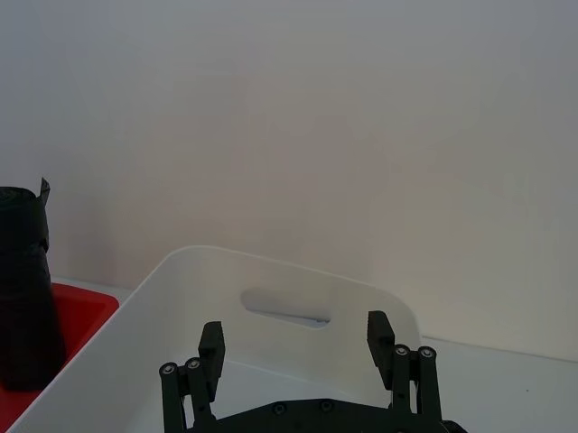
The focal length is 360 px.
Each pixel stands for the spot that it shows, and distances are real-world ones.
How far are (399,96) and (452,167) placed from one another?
0.078m

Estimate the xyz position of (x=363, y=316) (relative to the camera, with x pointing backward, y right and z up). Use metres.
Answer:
(-0.285, 0.061, -0.080)

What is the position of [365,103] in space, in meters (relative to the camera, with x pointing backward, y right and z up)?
(-0.280, 0.062, 0.090)

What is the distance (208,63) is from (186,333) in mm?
227

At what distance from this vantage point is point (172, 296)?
0.932 feet

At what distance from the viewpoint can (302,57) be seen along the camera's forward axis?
267 millimetres

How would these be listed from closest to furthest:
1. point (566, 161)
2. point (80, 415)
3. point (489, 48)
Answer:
point (80, 415) < point (489, 48) < point (566, 161)

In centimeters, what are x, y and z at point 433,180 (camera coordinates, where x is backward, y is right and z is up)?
(-30.7, 12.7, 3.1)

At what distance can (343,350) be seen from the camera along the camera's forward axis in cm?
30.4

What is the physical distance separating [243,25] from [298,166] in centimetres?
11.7

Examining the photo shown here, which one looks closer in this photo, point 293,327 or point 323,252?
point 293,327

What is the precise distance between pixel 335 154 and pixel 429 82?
90 mm

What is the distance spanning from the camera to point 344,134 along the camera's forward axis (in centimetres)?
29.4

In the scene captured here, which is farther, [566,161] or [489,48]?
[566,161]

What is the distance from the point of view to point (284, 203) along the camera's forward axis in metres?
0.331

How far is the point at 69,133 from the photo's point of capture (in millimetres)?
313

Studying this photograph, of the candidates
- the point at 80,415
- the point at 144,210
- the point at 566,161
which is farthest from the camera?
the point at 144,210

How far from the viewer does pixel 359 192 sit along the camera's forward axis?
1.046ft

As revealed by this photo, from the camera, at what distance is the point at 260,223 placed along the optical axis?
0.345m

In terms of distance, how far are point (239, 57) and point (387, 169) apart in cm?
15.1

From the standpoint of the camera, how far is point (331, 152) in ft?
0.993

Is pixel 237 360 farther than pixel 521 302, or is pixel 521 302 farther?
pixel 521 302

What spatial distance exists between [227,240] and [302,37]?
19.7 cm
